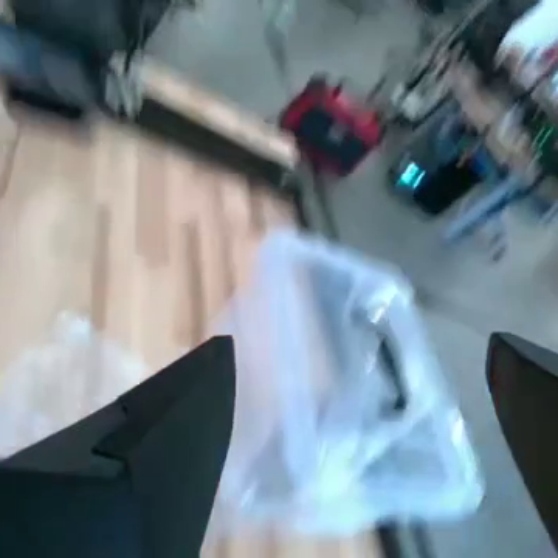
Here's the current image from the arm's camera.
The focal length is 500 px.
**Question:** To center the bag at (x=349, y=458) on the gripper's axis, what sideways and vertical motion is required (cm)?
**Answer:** 1.6 cm to the right / 18.9 cm down

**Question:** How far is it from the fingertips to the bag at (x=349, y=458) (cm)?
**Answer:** Approx. 27.0 cm

